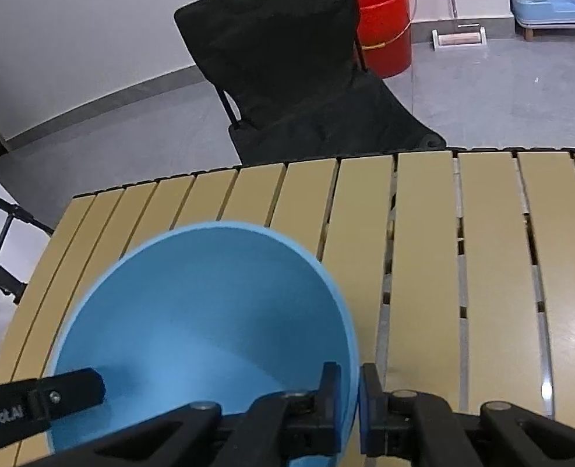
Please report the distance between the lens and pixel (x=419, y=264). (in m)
Pixel (x=419, y=264) sits about 0.328 metres away.
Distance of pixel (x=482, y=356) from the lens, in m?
0.262 metres.
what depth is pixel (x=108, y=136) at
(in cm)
About 192.3 centimetres from the camera.
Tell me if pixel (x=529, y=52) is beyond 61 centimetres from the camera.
yes
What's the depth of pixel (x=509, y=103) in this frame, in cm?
Roughly 114.5 centimetres.
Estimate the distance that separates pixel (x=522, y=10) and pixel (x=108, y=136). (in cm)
Just about 185.6 centimetres.
